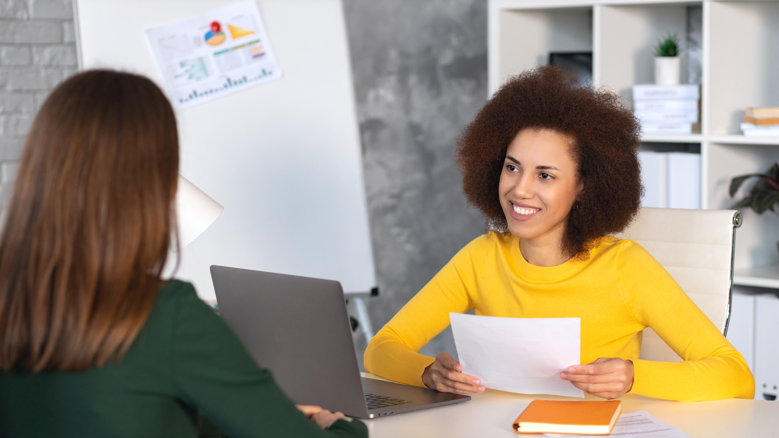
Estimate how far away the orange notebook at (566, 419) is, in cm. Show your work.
Edge pixels: (517, 417), (618, 416)
Physical size: about 21.8 cm
Size in the image = sqrt((618 - 517)^2 + (417 - 416)^2) = 101 px
Focal length: about 1850 px
Depth = focal length * physical size / size in the image = 1850 * 21.8 / 101 = 399.3 cm
